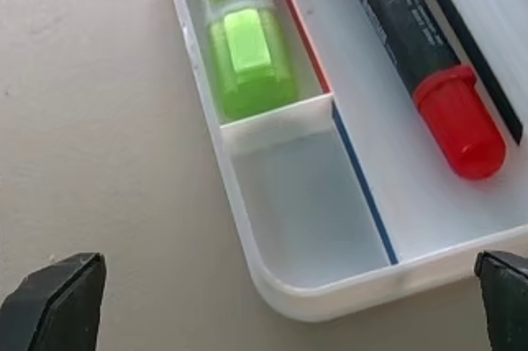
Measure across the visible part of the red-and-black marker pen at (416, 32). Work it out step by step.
Physical size: about 1.6 cm
Edge pixels: (387, 48), (434, 23)
Size in pixels = sqrt((434 - 387)^2 + (48 - 23)^2) = 53 px
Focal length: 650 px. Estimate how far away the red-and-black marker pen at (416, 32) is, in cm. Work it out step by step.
Depth = focal length * physical size / size in pixels = 650 * 1.6 / 53 = 19.6 cm
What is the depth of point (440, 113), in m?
0.19
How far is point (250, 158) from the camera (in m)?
0.20
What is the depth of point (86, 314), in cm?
11.1
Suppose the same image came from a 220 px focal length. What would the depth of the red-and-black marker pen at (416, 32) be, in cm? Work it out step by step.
Depth = focal length * physical size / size in pixels = 220 * 1.6 / 53 = 6.6 cm
